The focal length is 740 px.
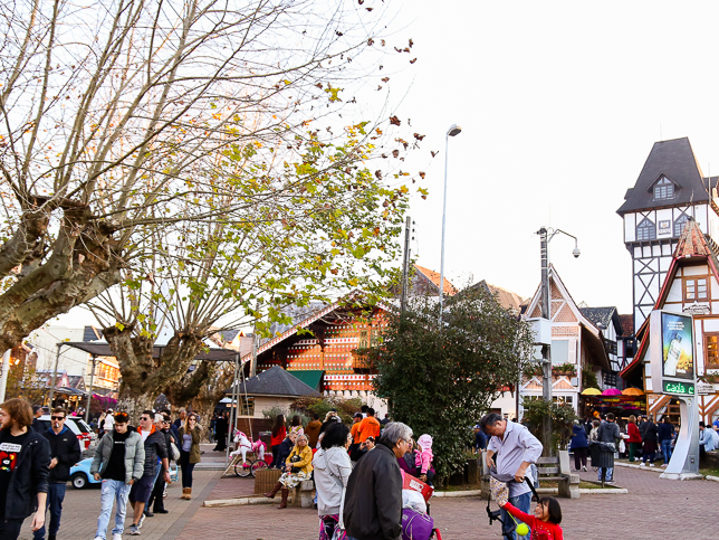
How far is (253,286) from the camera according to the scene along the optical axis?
382 inches

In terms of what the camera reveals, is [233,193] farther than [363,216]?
No

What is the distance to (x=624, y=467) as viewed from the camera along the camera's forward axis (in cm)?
2499

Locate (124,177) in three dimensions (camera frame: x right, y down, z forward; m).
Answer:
(-2.83, -1.12, 9.17)

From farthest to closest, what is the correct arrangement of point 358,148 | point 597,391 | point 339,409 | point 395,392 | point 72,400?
1. point 72,400
2. point 597,391
3. point 339,409
4. point 395,392
5. point 358,148

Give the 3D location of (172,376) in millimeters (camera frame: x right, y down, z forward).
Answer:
(-4583, 2618, 18415)

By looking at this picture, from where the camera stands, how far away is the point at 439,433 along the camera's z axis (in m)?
15.9

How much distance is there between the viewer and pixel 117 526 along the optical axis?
30.6ft

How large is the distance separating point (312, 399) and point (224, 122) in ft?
70.4

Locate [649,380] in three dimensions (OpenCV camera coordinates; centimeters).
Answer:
(1403, 535, 3484)

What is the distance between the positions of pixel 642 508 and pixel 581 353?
91.9ft

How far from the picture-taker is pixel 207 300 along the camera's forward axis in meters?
17.8

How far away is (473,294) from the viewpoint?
56.5ft

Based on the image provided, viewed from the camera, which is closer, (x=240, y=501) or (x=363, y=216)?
(x=363, y=216)

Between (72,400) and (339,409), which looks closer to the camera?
(339,409)

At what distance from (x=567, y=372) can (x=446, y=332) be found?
76.7 feet

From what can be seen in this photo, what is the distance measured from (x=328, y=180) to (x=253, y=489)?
30.5 ft

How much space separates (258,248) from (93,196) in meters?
2.58

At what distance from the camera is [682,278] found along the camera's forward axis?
3413cm

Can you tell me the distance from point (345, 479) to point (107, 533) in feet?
15.6

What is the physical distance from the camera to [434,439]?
15.8 meters

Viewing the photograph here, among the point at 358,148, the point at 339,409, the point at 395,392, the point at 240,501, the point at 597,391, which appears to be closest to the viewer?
the point at 358,148

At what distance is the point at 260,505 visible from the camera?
1385 cm
